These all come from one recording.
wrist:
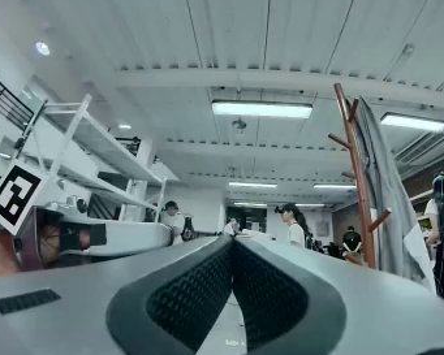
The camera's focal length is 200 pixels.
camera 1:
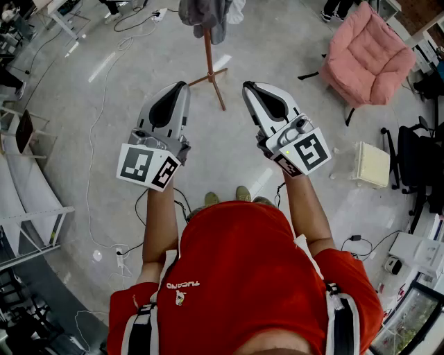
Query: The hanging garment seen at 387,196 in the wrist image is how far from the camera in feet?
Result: 1.6
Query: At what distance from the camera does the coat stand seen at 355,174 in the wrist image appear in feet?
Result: 1.8
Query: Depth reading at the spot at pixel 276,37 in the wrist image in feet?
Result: 4.8
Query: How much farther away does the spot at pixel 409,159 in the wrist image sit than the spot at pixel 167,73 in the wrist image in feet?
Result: 3.0
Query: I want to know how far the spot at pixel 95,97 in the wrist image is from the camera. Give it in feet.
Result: 8.9
